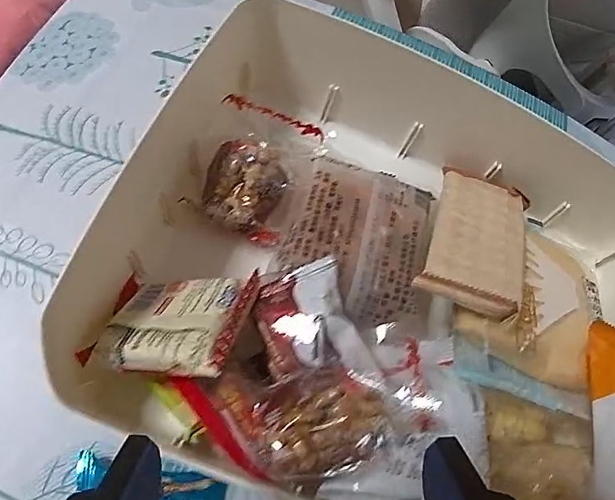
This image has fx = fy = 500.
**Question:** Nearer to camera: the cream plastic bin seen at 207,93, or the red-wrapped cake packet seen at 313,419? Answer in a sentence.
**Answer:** The red-wrapped cake packet is in front.

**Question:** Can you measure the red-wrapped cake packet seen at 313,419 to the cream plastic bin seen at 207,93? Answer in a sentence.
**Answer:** The distance is about 18.4 centimetres.

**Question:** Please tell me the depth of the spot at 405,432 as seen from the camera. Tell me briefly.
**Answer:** Around 20.1 centimetres.

